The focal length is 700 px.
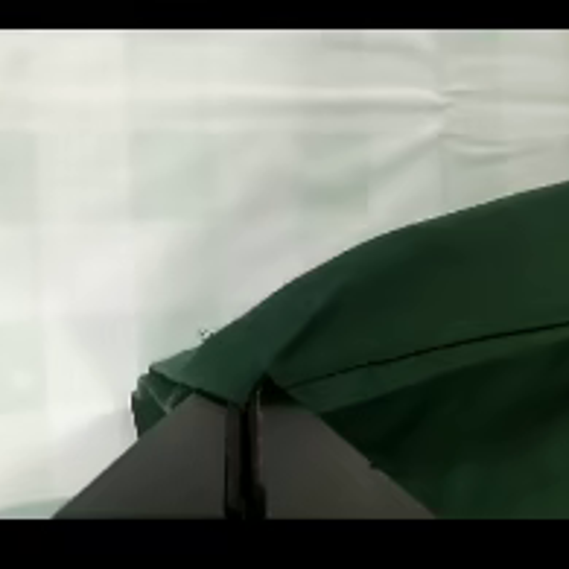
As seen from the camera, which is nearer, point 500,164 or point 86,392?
point 86,392

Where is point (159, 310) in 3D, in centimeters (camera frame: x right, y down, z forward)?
(-5.6, 1.2, 31.1)

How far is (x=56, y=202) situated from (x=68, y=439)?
10.2cm

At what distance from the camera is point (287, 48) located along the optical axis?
0.33m

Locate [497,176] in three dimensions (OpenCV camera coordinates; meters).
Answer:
(0.111, -0.056, 0.370)

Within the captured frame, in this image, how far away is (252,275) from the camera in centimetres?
32.6

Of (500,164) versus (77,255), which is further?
(500,164)

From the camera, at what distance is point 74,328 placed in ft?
0.98

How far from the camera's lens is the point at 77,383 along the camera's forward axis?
0.30 meters

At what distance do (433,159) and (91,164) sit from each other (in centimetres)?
16.8

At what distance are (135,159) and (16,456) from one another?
138mm

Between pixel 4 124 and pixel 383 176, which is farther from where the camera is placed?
pixel 383 176

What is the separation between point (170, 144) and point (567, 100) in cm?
21.8

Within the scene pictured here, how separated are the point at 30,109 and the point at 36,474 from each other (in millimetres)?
155

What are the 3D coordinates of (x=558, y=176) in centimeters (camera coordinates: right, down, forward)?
(14.7, -5.8, 38.3)

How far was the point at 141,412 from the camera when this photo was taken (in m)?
0.30

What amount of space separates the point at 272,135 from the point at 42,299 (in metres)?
0.13

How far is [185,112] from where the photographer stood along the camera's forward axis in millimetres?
313

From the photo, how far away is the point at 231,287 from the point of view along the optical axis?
322 mm

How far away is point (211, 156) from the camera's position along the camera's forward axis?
318mm

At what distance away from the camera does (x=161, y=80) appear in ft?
1.01
